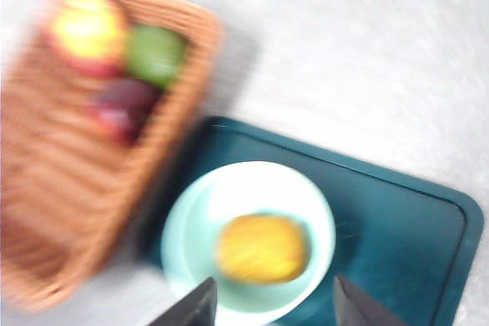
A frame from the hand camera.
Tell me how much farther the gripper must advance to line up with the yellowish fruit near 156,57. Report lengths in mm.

Still 257 millimetres.

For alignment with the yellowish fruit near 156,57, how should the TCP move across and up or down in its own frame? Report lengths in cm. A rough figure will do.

To line the gripper up with the yellowish fruit near 156,57 in its own frame, it should move 11 centimetres to the left and 7 centimetres up.

